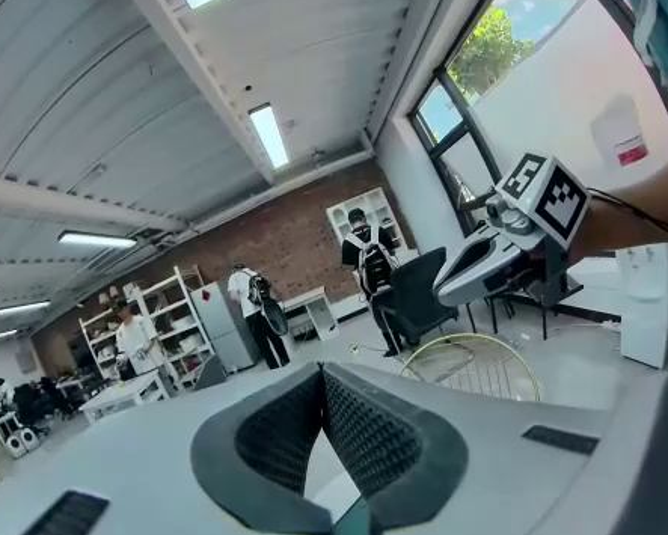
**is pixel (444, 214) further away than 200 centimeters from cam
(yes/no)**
Yes

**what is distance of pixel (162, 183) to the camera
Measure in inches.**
99.1

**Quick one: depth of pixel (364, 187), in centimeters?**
430.6

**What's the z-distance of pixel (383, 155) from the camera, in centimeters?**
398.3

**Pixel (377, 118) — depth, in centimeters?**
325.7

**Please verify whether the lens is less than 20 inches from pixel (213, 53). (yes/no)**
No

